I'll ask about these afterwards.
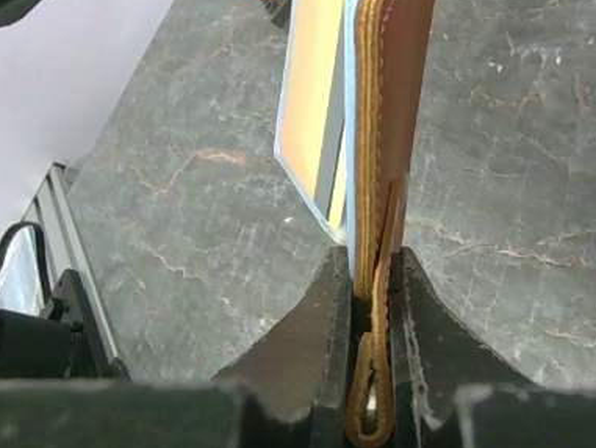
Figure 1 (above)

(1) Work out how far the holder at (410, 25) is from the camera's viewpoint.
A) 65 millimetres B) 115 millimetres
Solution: B) 115 millimetres
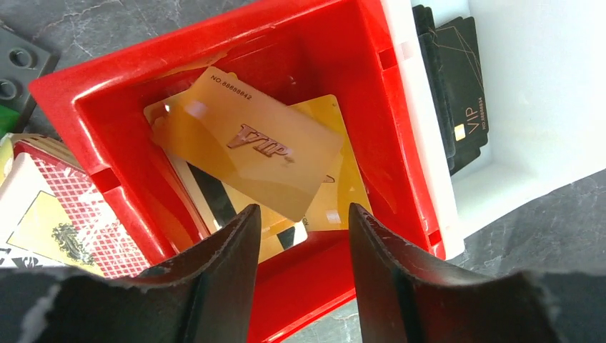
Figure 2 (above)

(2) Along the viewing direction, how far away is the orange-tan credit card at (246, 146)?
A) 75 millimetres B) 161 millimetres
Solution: B) 161 millimetres
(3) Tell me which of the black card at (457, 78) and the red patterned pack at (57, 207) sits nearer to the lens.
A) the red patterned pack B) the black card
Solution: A) the red patterned pack
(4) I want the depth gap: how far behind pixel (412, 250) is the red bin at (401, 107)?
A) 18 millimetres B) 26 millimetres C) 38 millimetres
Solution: C) 38 millimetres
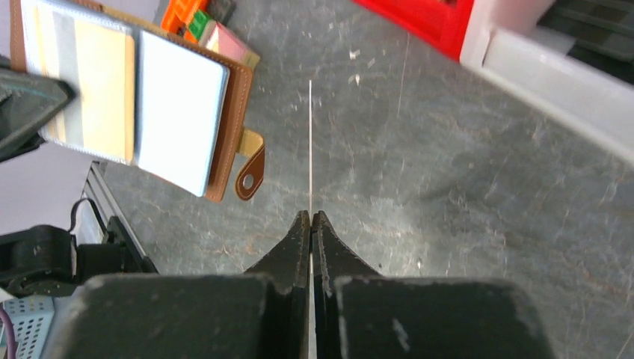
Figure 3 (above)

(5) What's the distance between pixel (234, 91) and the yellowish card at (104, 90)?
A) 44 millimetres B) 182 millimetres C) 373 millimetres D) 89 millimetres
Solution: D) 89 millimetres
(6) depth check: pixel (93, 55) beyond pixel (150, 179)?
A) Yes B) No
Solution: B) No
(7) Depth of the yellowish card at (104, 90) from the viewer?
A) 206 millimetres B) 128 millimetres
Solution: A) 206 millimetres
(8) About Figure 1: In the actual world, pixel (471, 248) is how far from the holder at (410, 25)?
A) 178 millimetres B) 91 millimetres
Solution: A) 178 millimetres
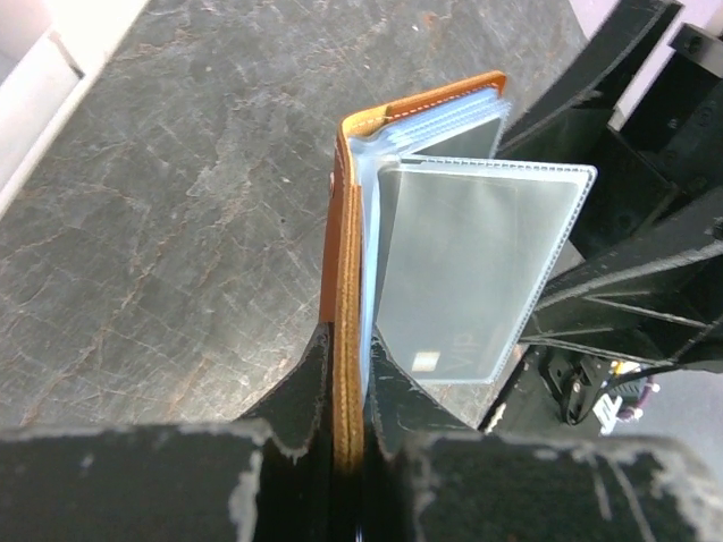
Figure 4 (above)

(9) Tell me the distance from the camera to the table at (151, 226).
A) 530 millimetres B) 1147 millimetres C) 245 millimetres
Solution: C) 245 millimetres
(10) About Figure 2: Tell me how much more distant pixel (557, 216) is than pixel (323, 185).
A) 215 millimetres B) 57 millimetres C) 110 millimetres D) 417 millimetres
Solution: C) 110 millimetres
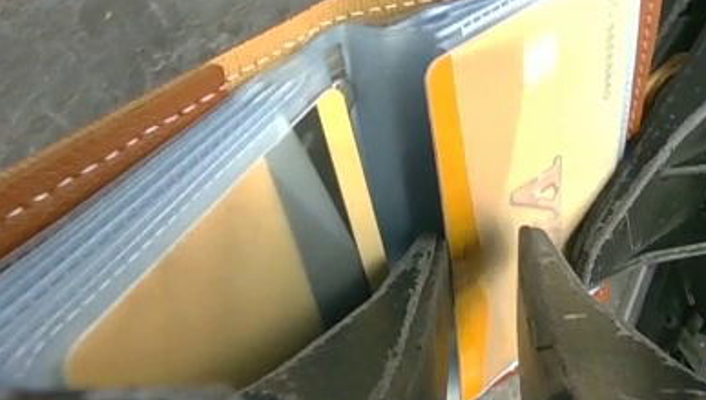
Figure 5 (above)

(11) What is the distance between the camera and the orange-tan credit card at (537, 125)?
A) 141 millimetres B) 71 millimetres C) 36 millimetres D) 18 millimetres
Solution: A) 141 millimetres
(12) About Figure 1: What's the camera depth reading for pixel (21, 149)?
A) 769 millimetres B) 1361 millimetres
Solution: A) 769 millimetres
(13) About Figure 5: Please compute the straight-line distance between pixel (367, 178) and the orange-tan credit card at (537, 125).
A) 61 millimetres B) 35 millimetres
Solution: B) 35 millimetres
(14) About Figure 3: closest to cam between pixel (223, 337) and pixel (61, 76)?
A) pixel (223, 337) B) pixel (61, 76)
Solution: A) pixel (223, 337)
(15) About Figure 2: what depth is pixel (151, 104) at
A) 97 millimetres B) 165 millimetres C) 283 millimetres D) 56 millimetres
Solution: B) 165 millimetres
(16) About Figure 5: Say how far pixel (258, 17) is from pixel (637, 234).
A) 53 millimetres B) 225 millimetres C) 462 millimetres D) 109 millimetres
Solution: B) 225 millimetres
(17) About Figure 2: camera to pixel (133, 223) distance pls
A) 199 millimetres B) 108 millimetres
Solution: B) 108 millimetres
